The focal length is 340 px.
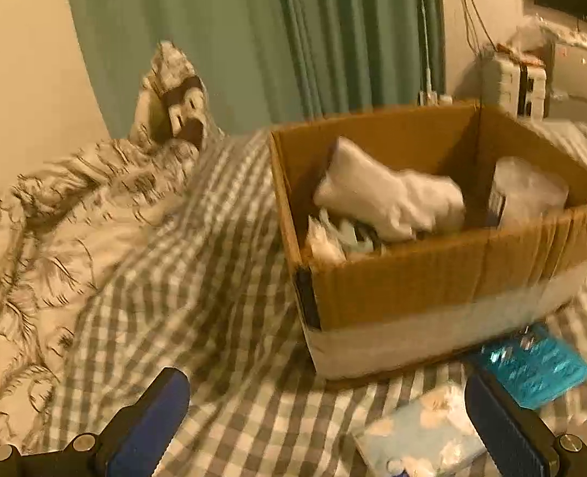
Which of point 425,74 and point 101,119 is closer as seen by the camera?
point 101,119

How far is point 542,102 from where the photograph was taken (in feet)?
4.174

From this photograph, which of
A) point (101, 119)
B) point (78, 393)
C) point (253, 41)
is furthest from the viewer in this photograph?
point (253, 41)

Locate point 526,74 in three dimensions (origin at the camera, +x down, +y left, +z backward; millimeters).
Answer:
(-866, -1113, -1220)

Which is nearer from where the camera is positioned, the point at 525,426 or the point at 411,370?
the point at 525,426

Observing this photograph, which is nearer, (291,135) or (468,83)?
(291,135)

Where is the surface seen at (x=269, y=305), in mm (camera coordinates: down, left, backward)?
(55, 21, -276)

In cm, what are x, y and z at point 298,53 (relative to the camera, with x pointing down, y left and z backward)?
(-116.7, -0.2, -188.2)

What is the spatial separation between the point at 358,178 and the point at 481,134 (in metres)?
0.155

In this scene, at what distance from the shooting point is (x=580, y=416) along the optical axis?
122 mm

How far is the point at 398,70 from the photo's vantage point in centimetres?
188.0

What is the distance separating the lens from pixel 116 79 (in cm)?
64.6

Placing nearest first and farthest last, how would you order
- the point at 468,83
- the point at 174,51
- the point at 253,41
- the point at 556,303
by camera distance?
the point at 556,303 < the point at 174,51 < the point at 253,41 < the point at 468,83

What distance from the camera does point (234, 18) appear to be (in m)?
1.148

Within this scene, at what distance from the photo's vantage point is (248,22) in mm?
1285

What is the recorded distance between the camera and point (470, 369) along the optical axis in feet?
0.638

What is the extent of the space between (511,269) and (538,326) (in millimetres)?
102

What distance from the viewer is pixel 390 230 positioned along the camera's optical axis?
10.42 inches

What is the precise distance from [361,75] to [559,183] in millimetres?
2027

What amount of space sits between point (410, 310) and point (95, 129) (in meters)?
0.676

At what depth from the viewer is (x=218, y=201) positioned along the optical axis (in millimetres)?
394

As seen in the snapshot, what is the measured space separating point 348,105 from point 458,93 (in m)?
0.726

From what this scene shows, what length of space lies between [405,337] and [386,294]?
42mm
